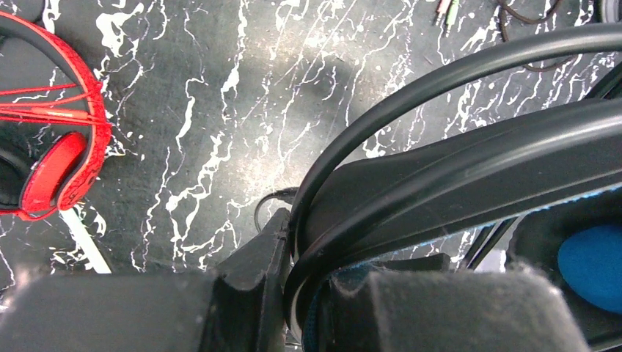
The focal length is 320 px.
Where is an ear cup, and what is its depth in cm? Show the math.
Location: (55, 166)
Endpoints: (28, 212), (75, 132)
Apparent size = √((75 - 28)² + (212 - 132)²) = 93 px
Physical size ≈ 8.3 cm
Distance = focal length · physical size / apparent size = 320 · 8.3 / 93 = 28.6 cm
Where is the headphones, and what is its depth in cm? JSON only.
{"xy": [44, 186], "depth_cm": 27.5}
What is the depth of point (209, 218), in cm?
39.8
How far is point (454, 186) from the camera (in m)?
0.070
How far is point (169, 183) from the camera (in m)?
0.376
